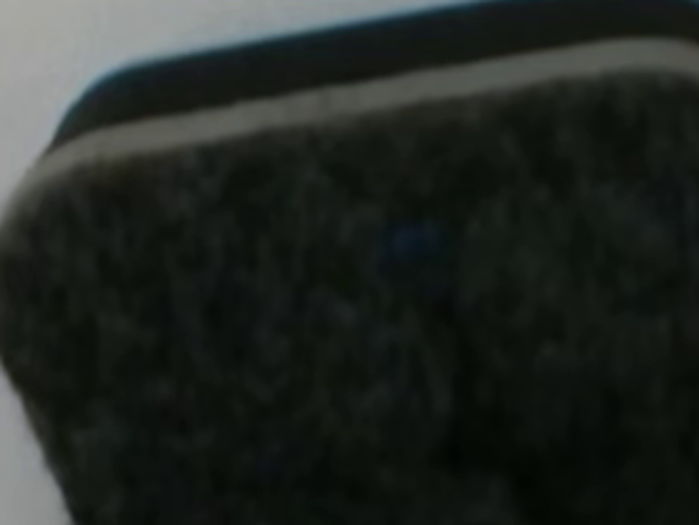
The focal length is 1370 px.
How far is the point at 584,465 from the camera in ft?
0.27

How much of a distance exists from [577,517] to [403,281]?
0.02 metres

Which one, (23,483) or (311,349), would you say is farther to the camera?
(23,483)

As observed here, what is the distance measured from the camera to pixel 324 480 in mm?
84

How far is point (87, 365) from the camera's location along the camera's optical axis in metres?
0.08

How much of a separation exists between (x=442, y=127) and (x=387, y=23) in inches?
0.56

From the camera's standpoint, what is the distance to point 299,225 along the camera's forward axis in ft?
0.26

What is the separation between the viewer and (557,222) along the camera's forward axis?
7.6 centimetres

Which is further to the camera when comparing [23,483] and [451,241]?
[23,483]

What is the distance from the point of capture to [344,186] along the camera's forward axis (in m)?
0.08

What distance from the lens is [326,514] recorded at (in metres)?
0.09

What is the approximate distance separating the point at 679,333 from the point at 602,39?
0.058 ft

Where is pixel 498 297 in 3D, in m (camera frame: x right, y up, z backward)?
(0.009, -0.002, -0.078)

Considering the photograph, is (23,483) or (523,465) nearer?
(523,465)

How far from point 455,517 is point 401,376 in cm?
1.0

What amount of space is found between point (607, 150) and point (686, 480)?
0.02m

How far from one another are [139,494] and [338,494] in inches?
0.48

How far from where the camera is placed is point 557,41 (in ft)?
0.26

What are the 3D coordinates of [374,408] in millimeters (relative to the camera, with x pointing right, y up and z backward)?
(1, -9, -82)

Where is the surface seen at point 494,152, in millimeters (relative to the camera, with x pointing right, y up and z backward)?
(8, 6, -76)

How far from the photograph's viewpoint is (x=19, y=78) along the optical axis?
9.1cm
